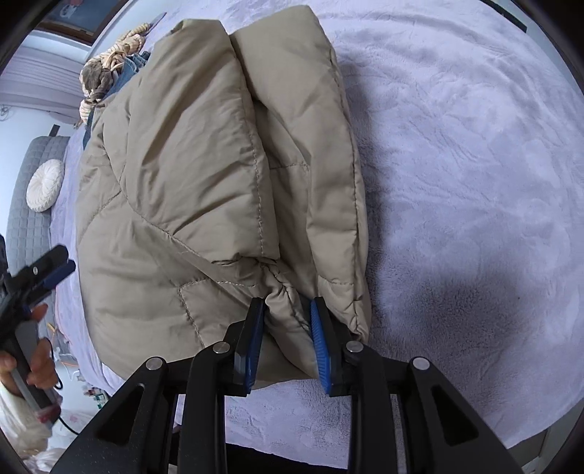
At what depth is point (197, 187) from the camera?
11.6 cm

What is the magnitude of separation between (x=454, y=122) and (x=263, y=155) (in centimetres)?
12.4

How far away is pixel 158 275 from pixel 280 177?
0.123m

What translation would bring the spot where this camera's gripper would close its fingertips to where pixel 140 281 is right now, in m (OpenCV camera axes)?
(-0.127, -0.008, 0.035)

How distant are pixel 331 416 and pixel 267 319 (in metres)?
0.088

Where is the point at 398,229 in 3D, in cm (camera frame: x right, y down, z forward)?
(6.2, -1.1, 11.1)

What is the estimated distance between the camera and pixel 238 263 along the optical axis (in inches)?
4.51

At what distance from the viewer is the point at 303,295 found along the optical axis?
0.403 feet

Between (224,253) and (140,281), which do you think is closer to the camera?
(224,253)

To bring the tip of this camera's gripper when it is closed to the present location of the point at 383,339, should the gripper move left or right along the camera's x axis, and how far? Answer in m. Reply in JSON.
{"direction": "right", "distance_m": 0.054}

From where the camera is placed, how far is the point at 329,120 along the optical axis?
96mm

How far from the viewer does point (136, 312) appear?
0.541ft

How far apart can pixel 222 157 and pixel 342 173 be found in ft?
0.208

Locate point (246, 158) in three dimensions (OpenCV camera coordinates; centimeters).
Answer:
(-2.0, -4.8, 11.0)

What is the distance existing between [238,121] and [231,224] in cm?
5.9

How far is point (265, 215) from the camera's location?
11.2 centimetres

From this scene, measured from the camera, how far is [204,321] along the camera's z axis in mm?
149

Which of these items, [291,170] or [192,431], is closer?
[192,431]

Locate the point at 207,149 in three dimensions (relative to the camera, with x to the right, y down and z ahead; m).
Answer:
(-0.043, -0.056, 0.112)

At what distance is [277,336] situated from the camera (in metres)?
0.119

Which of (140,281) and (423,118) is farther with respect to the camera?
(140,281)

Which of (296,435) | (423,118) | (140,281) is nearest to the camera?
(423,118)

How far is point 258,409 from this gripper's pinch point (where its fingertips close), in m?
0.097

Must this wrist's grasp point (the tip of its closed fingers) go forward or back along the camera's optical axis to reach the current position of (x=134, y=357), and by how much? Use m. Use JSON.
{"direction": "forward", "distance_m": 0.036}

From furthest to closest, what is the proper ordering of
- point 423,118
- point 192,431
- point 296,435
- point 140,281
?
point 140,281
point 296,435
point 423,118
point 192,431

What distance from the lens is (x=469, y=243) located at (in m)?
0.092

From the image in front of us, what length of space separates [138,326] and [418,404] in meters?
0.211
